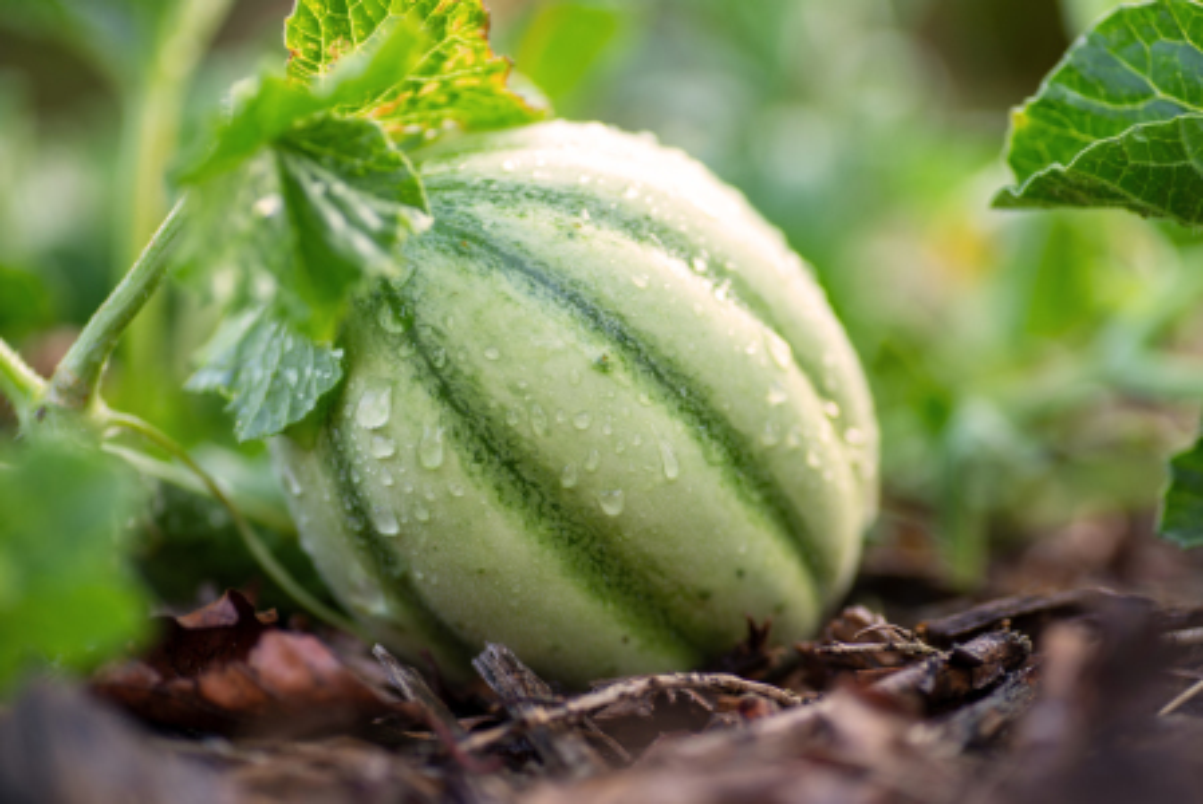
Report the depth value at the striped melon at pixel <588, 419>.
~34.9 cm
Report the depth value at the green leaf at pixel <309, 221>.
~32.4 cm
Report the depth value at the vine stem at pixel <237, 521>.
~38.7 cm
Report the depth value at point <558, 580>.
~35.8 cm
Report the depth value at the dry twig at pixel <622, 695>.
~32.6 cm
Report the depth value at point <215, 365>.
~36.7 cm
